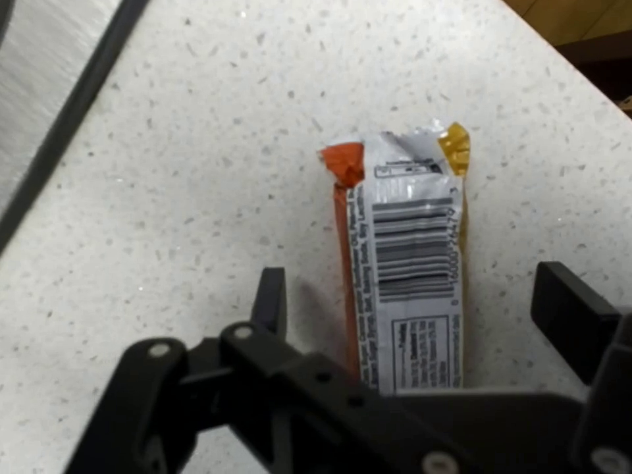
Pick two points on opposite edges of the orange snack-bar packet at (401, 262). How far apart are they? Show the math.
Real span: about 3.7 cm
Endpoints: (342, 270), (462, 255)
Span in pixels = sqrt((462 - 342)^2 + (270 - 255)^2) = 121 px
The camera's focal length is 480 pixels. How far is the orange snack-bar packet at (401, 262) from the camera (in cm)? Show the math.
Depth = focal length * real span / span in pixels = 480 * 3.7 / 121 = 14.7 cm
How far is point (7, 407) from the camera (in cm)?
20.0
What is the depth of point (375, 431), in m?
0.075
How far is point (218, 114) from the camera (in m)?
0.163
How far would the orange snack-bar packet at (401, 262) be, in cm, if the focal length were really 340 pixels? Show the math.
Depth = focal length * real span / span in pixels = 340 * 3.7 / 121 = 10.4 cm
